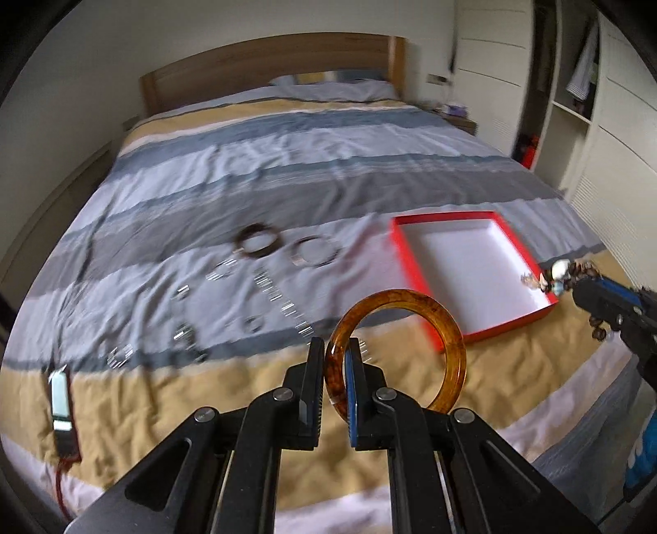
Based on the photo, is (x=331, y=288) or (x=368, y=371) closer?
(x=368, y=371)

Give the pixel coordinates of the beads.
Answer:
(561,271)

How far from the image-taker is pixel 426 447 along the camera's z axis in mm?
54

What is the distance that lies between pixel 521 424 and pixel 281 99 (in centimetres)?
154.2

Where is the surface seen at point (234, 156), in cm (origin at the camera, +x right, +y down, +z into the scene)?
(-29.6, -36.4, 64.5)

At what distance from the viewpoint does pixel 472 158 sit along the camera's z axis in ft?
2.073

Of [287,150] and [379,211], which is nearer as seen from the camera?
[379,211]

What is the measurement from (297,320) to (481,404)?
9.24 inches

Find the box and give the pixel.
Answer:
[415,263]

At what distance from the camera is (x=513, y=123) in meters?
1.080

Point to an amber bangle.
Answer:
(448, 325)

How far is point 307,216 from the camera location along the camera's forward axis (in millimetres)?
428

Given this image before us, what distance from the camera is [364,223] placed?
1.342 feet

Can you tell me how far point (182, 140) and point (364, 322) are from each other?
1.146 metres

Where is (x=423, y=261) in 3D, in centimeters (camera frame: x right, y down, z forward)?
(13.2, -2.7, 35.7)

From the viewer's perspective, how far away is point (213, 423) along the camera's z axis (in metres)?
0.061

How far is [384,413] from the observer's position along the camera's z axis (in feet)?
0.239

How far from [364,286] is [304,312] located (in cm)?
8.7

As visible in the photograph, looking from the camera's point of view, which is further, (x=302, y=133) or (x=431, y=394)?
(x=302, y=133)

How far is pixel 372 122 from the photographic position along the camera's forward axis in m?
0.864
